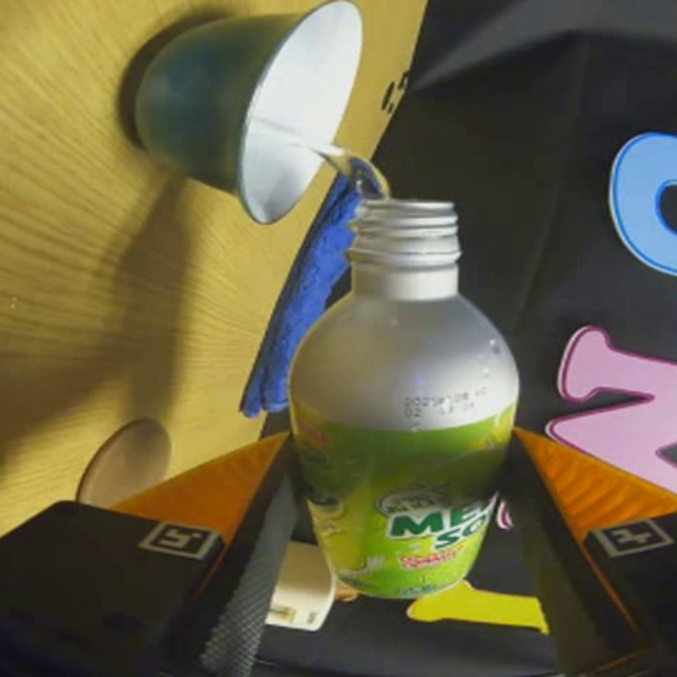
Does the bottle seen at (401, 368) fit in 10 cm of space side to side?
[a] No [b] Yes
b
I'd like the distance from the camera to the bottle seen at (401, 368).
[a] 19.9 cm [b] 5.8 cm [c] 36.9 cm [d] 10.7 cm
d
